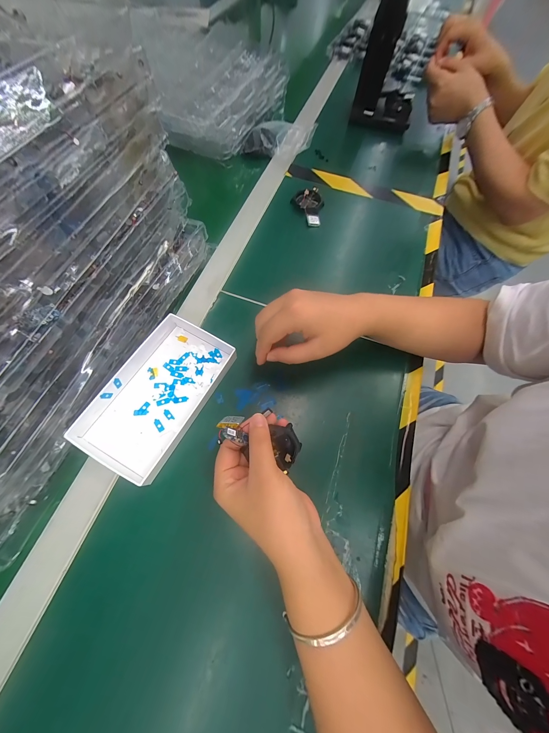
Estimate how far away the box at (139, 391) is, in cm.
29.2
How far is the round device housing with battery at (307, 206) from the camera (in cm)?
43.8
